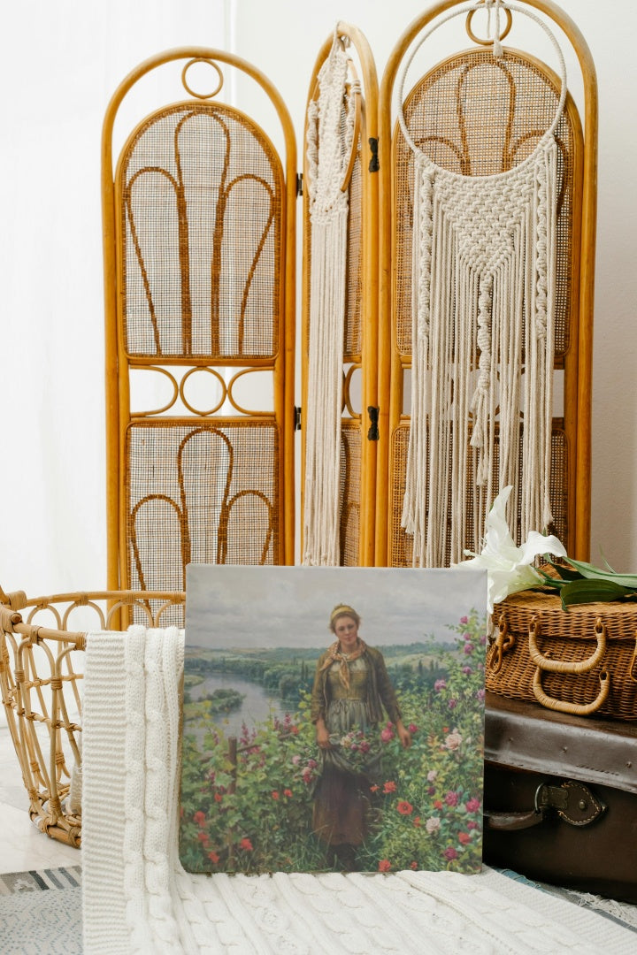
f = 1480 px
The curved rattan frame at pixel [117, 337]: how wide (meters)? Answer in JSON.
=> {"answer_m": 0.43}
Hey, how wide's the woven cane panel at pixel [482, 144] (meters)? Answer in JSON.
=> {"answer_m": 0.35}
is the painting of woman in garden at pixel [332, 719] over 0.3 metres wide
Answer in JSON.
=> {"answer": true}
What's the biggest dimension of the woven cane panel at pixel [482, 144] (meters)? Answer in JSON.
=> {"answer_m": 0.63}
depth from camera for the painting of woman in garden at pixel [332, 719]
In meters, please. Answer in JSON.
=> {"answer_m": 2.33}
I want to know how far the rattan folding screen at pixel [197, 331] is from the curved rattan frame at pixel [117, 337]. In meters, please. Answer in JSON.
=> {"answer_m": 0.19}
